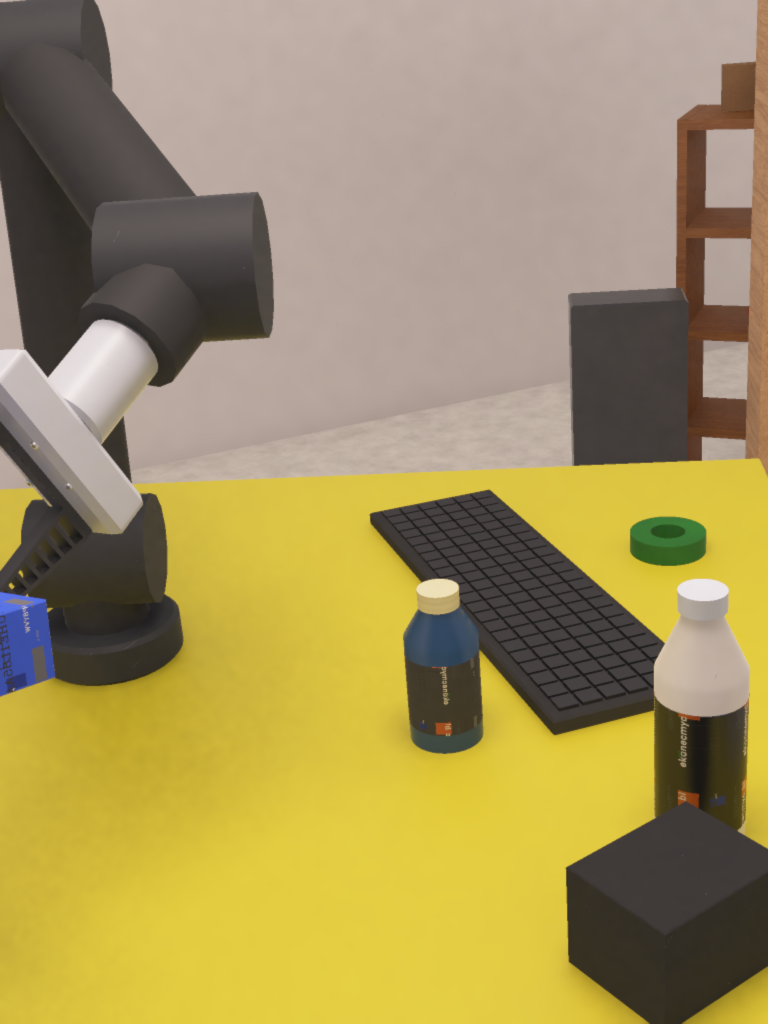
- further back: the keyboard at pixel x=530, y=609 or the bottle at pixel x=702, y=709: keyboard
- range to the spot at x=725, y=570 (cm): 126.9
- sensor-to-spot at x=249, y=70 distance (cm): 372.6
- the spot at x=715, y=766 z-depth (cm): 86.8
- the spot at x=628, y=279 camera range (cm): 438.7
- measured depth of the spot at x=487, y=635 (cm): 116.0
